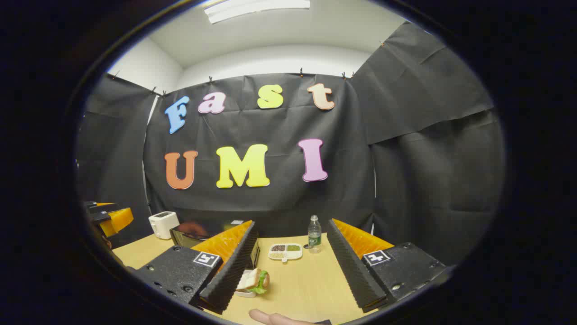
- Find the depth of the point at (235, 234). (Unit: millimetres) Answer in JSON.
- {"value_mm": 111}
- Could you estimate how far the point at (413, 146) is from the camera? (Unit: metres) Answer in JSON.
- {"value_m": 0.532}
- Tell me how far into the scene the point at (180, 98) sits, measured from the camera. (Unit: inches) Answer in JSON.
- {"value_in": 32.2}
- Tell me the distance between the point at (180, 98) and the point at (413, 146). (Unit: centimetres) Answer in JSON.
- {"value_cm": 164.0}
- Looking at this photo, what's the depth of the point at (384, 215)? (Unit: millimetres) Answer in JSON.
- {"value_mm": 759}
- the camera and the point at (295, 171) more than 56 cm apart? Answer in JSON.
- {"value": true}
